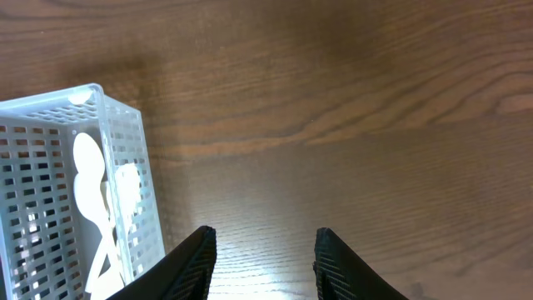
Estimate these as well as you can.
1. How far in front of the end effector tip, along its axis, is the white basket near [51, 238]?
15.9 cm.
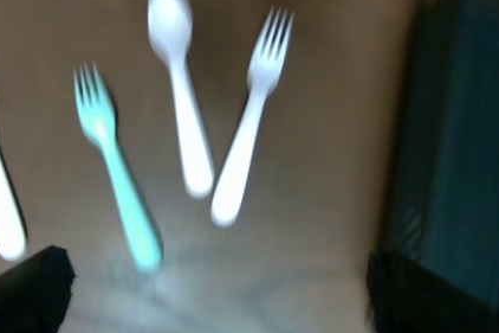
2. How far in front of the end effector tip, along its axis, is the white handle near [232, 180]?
18.1 cm.
